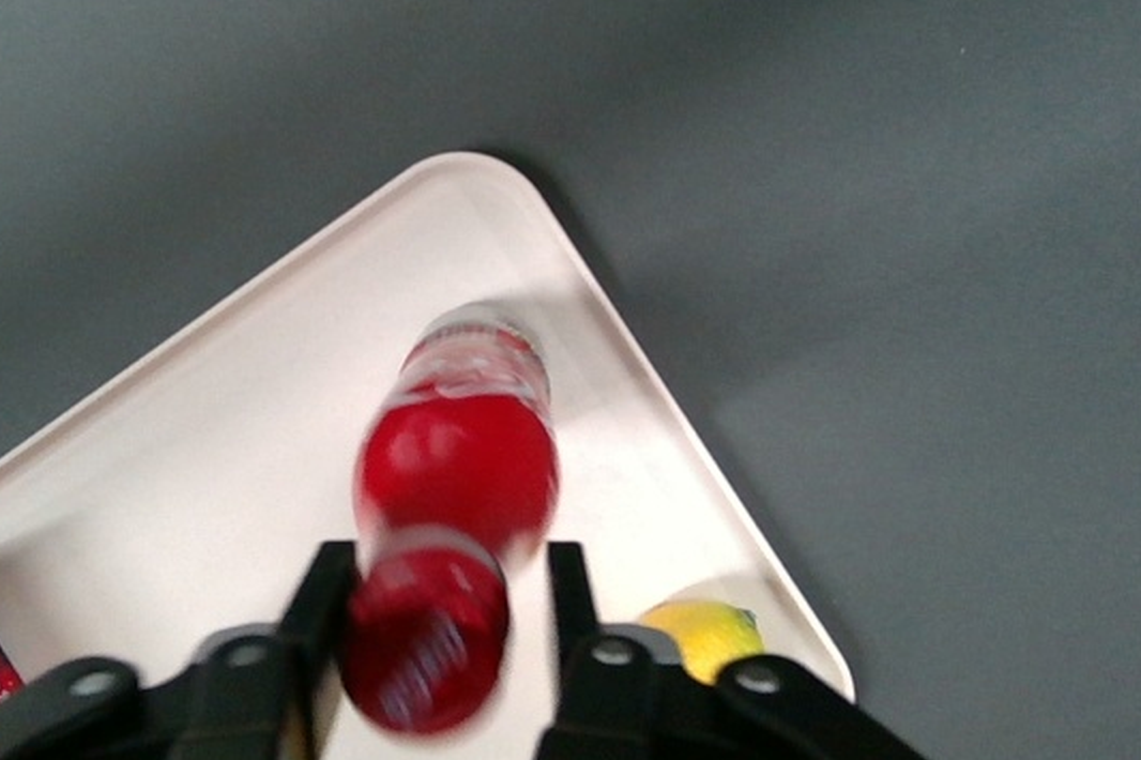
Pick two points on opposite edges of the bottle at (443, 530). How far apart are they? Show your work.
Physical span ≈ 3.8 cm
Endpoints: (357, 525), (543, 536)
Apparent span = √((543 − 357)² + (536 − 525)²) = 186 px
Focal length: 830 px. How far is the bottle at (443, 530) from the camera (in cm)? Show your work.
Distance from the camera = focal length × physical span ÷ apparent span = 830 × 3.8 ÷ 186 = 17.0 cm
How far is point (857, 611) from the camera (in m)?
0.302
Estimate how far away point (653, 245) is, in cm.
29.8
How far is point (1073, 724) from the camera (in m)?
0.298
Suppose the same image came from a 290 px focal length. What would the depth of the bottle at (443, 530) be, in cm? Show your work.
Distance from the camera = focal length × physical span ÷ apparent span = 290 × 3.8 ÷ 186 = 5.9 cm
